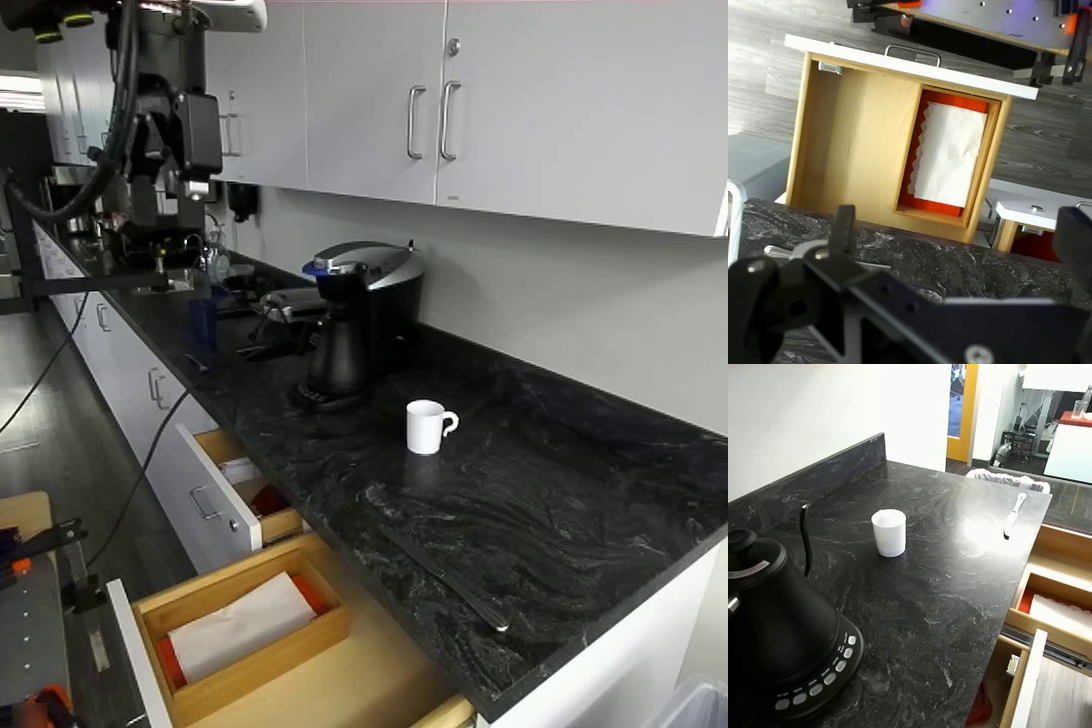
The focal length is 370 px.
Can you tell if the open drawer seen at 860,147 is more than 2 m away from the camera? Return a boolean.
False

Quick one: depth of the surface at 929,208? Report lengths in metres. Number only.
0.779

How far off is the surface at 787,119 from whoever took this picture? Report lengths in metres. Number only.
1.463

Hey, which is nearer the camera, the surface at 855,319 or the surface at 913,122?
surface at 855,319

Give me the direct distance from the surface at 913,122 to the open drawer seen at 860,147. Report lengths in metres. Number only.
0.140

Compute the depth of the surface at 804,35 in camera coordinates. Report lengths in metres. Number only.
1.382

How far away from the viewer does the surface at 887,204 sit? Report lengths in metres. Number only.
0.804

Please tell me the depth of the surface at 739,321 as seen from the camera. Report lengths in metres. Number only.
0.084

